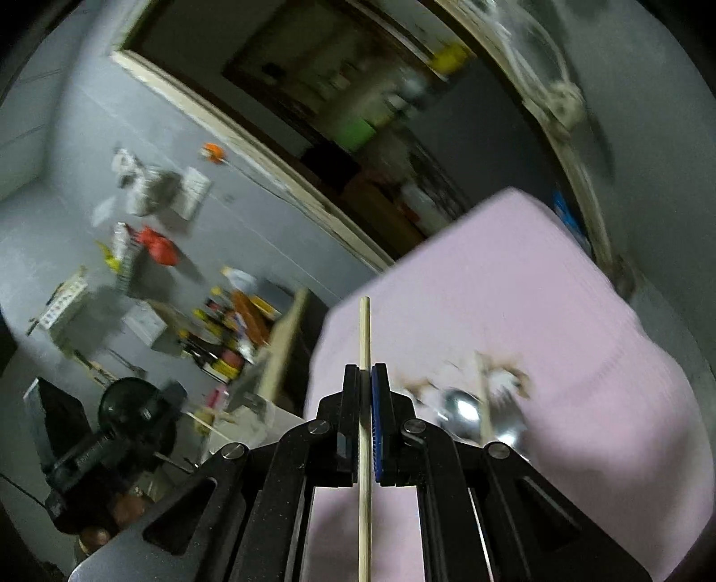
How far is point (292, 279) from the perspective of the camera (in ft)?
2.88

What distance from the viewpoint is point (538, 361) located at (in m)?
0.20

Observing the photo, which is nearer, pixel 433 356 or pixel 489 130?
pixel 433 356

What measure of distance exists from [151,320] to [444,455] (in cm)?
111.9

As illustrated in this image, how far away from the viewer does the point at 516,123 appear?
80.0 centimetres

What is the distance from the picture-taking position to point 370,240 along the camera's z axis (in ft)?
2.76

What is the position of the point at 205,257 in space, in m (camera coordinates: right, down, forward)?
(-0.536, -0.154, 0.839)

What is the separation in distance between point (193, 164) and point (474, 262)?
2.615 feet

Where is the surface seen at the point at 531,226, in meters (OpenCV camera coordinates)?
(0.222, -0.098, 0.298)

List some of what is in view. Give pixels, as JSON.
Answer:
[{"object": "chopstick", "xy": [365, 340]}]

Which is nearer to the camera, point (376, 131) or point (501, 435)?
point (501, 435)

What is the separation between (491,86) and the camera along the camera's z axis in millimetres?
727

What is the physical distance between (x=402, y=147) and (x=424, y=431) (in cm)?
195.2

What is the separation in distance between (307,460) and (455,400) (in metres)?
0.21

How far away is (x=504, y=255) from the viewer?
310 millimetres

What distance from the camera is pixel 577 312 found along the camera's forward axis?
19.2cm

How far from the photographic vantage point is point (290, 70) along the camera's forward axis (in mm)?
1366

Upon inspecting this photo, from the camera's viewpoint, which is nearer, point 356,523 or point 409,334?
point 356,523
